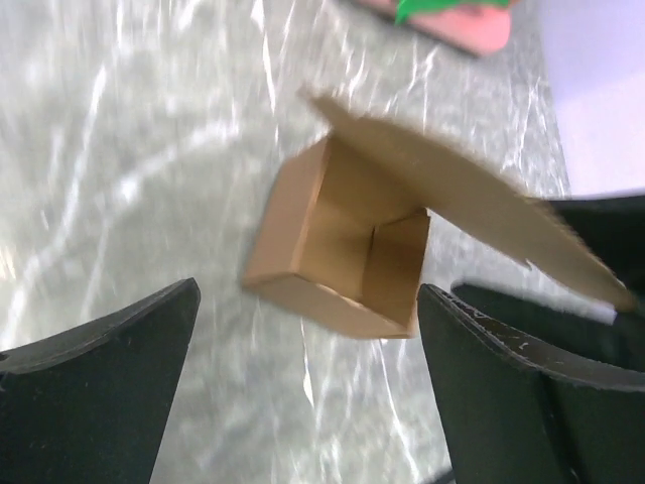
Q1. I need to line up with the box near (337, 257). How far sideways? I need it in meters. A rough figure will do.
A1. About 0.02 meters to the right.

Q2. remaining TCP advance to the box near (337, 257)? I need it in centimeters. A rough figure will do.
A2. 12 centimeters ahead.

